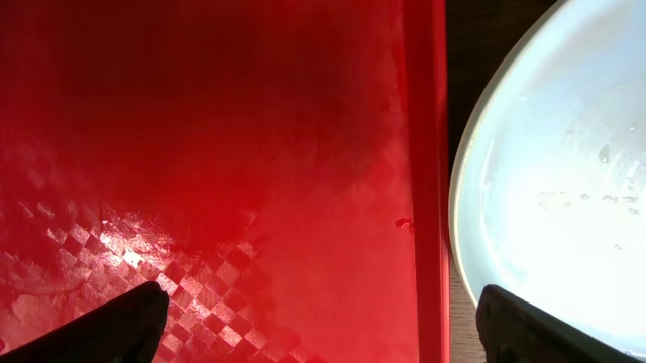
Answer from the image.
Relative to the camera, the point at [454, 14] sits at a depth of 12.7 centimeters.
The camera is separated from the point at [616, 333] by 14.6 centimeters.
The camera's distance to the point at [87, 225] comes out to 19.4 centimeters.
The camera sees the point at [512, 102] at a depth of 11.5 centimeters.
Between the point at [194, 325] and the point at [220, 75], the one closer to the camera is the point at [220, 75].
The point at [282, 231] appears at a camera distance of 16.8 centimeters.
Straight-line distance, the point at [616, 333] to the point at [220, 75]: 21.5 centimeters.
